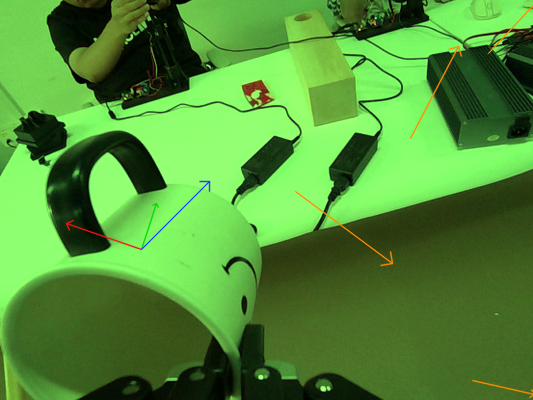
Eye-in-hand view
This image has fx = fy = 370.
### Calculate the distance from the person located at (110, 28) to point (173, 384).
42.8 inches.

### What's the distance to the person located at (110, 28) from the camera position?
39.1 inches.

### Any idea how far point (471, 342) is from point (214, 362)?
15.7 inches.

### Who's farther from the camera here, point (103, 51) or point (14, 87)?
Point (14, 87).

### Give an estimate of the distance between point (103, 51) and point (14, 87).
42.7 inches.

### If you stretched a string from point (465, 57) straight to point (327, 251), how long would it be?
20.3 inches.

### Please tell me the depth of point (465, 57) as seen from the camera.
29.5 inches.

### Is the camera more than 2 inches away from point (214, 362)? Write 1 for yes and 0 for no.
1

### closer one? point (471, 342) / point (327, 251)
Point (471, 342).

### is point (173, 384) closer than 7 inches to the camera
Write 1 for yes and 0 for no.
1

